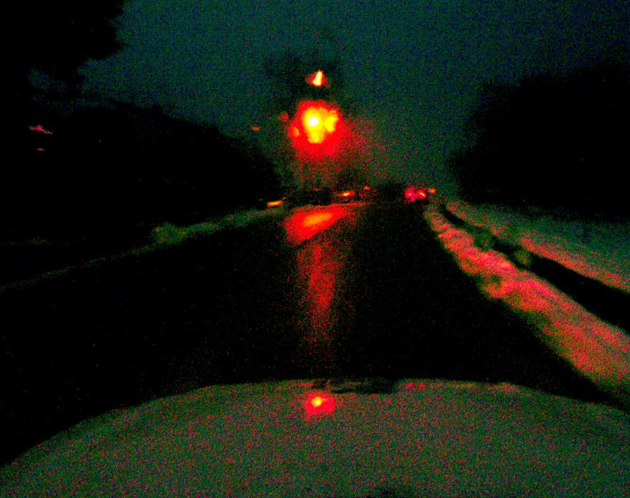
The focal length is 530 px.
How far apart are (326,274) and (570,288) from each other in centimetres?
369

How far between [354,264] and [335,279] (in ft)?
5.13

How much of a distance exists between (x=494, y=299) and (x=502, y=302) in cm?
24

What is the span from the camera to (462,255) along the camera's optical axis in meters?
10.0

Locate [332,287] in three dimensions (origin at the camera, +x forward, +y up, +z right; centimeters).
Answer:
(784, -52, 32)

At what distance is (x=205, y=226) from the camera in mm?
17883

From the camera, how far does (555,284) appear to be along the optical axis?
6.79m

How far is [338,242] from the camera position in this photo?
13416mm

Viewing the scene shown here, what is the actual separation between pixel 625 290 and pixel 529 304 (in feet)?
4.89

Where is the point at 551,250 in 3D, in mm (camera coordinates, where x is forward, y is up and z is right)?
(9625, -23, 4404)

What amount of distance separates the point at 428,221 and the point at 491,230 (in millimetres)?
4788

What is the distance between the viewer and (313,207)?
37247 mm

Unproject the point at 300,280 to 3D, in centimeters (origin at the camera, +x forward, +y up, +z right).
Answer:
(843, -46, -17)

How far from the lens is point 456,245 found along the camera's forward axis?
11.6m

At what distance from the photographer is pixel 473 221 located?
1794 centimetres

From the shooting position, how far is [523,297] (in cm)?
610

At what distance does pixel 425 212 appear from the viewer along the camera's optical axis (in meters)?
24.4
